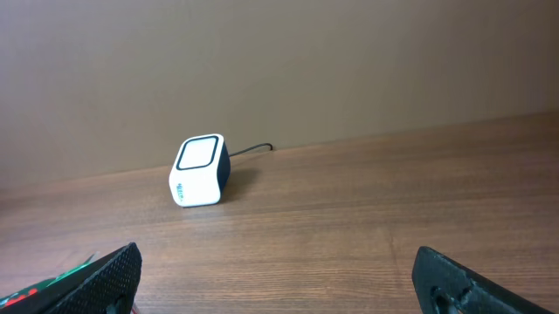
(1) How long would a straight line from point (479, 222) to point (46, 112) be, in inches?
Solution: approximately 34.9 inches
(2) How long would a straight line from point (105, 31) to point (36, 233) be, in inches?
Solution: approximately 16.4 inches
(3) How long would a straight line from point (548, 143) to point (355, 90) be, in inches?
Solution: approximately 12.7 inches
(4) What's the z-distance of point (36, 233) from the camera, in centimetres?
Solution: approximately 53.5 centimetres
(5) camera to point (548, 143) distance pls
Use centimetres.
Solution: approximately 45.0 centimetres
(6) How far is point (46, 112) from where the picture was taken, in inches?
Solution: approximately 26.6 inches
